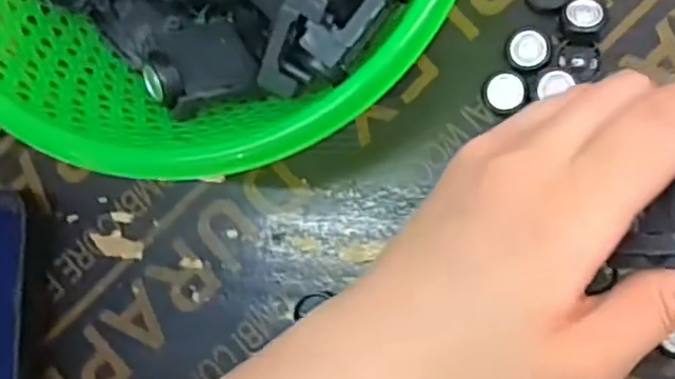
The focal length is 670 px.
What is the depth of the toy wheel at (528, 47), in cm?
34.8
